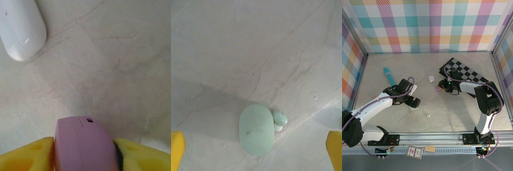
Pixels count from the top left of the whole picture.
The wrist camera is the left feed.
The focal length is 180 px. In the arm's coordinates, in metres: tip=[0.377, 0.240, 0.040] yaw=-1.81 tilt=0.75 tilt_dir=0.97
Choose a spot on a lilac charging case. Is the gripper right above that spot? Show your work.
Lilac charging case: pixel (86, 152)
Going straight down, the gripper lands at: (114, 127)
Error right in the picture ≈ 0.012 m, ignoring height (the point only appears left of the landing spot because of the viewpoint)
Error up in the picture ≈ 0.009 m, ignoring height (the point only appears below the landing spot because of the viewpoint)
Picture right, in the arm's axes = (cos(yaw), sin(yaw)) = (cos(-1.81), sin(-1.81)) = (-0.237, -0.972)
Picture up, in the arm's axes = (-sin(yaw), cos(yaw)) = (0.972, -0.237)
Move = error right * picture right + error up * picture up = 0.012 * (-0.237, -0.972) + 0.009 * (0.972, -0.237) = (0.006, -0.014) m
New position = tip + move = (0.377, 0.240) + (0.006, -0.014) = (0.383, 0.226) m
Distance to move = sqrt(0.006^2 + (-0.014)^2) = 0.015 m
Lined up (within 0.02 m)? 0.015 < 0.02, so yes
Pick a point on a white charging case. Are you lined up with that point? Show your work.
White charging case: pixel (18, 15)
Going straight down, the gripper lands at: (114, 127)
Error right in the picture ≈ -0.065 m
Error up in the picture ≈ 0.071 m
Picture right, in the arm's axes = (cos(yaw), sin(yaw)) = (cos(-1.81), sin(-1.81)) = (-0.237, -0.972)
Picture up, in the arm's axes = (-sin(yaw), cos(yaw)) = (0.972, -0.237)
Move = error right * picture right + error up * picture up = -0.065 * (-0.237, -0.972) + 0.071 * (0.972, -0.237) = (0.084, 0.046) m
New position = tip + move = (0.377, 0.240) + (0.084, 0.046) = (0.461, 0.286) m
Distance to move = sqrt(0.084^2 + 0.046^2) = 0.096 m
Lined up (within 0.02 m)? 0.096 >= 0.02, so no
